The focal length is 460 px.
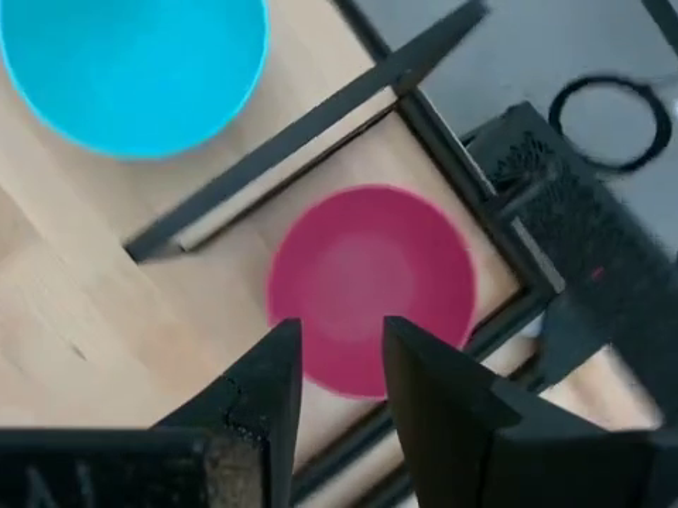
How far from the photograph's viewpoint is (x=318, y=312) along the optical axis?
1.152 feet

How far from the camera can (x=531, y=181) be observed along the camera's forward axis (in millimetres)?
387

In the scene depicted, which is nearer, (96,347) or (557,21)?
(96,347)

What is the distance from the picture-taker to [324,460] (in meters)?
0.385

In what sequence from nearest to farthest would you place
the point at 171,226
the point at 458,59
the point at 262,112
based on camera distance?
the point at 171,226 → the point at 262,112 → the point at 458,59

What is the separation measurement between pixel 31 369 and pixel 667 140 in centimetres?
129.0

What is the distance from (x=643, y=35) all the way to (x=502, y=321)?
140.7 cm

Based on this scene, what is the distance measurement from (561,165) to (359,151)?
0.478 m

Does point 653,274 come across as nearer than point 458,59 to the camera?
Yes

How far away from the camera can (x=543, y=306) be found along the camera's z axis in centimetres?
40.5

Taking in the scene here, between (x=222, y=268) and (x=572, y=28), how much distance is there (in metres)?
1.400

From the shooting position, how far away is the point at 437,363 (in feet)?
0.264

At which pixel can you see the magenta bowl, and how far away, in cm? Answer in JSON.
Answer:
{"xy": [372, 287], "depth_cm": 35.9}

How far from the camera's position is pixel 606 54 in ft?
4.509

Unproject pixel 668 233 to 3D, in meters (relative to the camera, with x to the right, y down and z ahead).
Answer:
(0.944, -0.059, 1.401)

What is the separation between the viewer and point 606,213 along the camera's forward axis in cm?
75.9

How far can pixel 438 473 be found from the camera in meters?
0.076

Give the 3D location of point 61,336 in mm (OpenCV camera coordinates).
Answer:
(-229, 68, 354)
